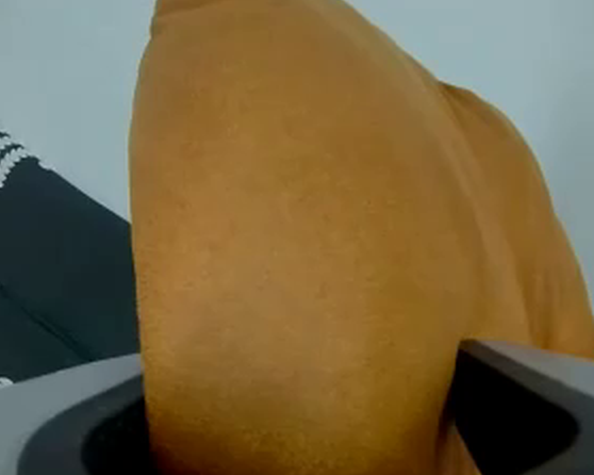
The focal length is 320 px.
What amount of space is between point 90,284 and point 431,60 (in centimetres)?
76.9

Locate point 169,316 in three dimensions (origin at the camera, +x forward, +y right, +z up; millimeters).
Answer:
(57, -23, -14)

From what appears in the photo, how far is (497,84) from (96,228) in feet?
2.627

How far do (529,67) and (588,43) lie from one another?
0.139 meters

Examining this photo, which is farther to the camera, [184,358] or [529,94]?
[529,94]

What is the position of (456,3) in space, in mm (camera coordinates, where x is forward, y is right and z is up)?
(404, 258, 384)

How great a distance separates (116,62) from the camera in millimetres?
555

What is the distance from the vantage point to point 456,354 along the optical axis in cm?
7.6

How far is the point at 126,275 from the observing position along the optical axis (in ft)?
2.007

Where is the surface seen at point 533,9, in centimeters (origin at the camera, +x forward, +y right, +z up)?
(37.3, 39.7, 38.1)

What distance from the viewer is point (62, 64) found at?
1.890 ft

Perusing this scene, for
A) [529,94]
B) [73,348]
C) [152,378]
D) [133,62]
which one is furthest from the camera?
[73,348]

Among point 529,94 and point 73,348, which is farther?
point 73,348

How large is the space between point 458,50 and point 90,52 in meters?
0.723

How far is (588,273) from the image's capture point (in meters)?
0.495

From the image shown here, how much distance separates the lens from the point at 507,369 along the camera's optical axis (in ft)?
0.194

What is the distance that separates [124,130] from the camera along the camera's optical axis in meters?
0.595

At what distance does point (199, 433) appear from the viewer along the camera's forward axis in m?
0.058

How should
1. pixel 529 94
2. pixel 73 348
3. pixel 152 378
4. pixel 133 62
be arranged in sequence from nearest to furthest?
1. pixel 152 378
2. pixel 529 94
3. pixel 133 62
4. pixel 73 348

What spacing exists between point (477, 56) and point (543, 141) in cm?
19.1

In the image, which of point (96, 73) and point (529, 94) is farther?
point (96, 73)

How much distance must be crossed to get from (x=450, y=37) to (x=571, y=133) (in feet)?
0.917

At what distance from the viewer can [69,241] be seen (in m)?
0.618
